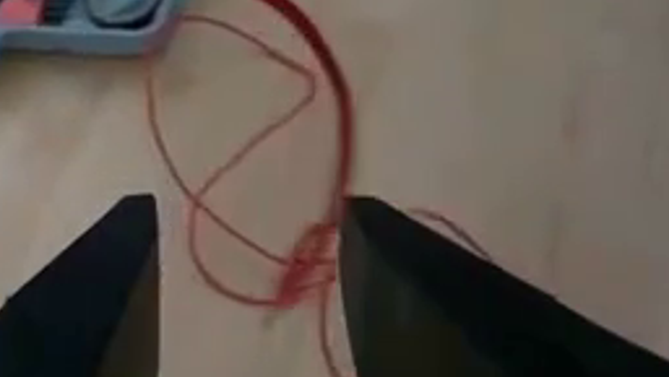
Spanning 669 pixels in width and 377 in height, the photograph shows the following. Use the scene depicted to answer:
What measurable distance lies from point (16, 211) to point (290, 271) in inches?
5.19

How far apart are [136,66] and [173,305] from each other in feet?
0.427

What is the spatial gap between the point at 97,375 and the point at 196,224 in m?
0.307

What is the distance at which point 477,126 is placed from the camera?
0.382 meters

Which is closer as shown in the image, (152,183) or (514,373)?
(514,373)

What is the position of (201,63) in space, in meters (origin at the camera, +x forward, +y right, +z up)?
(0.411, -0.066, 0.062)

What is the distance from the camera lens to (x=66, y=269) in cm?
8.1

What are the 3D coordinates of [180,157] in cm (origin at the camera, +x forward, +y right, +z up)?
(38.5, -7.1, 1.4)

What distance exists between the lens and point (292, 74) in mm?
404

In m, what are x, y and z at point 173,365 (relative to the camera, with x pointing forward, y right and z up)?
(0.338, -0.065, -0.070)

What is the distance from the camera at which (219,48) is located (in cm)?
41.4

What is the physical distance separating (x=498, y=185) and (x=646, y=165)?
0.058m

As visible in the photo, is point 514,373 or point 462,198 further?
point 462,198

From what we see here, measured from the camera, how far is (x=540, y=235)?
0.355 m

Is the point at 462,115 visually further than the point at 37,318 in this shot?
Yes

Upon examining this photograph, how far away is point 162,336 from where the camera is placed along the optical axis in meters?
0.345

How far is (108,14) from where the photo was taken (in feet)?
1.331

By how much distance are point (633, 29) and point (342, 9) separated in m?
0.130

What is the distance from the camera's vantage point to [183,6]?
16.61 inches

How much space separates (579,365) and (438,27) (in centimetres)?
35.1

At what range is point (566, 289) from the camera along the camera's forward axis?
1.129 feet
